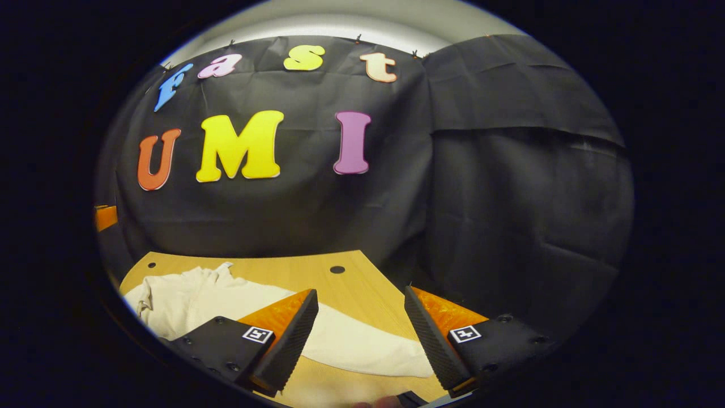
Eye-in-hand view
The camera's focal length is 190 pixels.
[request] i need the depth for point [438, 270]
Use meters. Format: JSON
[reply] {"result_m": 0.780}
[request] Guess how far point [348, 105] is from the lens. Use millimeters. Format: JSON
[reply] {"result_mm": 724}
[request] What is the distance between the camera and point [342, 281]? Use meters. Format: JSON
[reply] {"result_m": 0.542}
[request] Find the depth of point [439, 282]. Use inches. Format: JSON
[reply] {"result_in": 30.0}
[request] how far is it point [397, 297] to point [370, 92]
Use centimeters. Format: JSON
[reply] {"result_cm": 101.2}
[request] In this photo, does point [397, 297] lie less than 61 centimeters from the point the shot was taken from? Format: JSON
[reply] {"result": true}
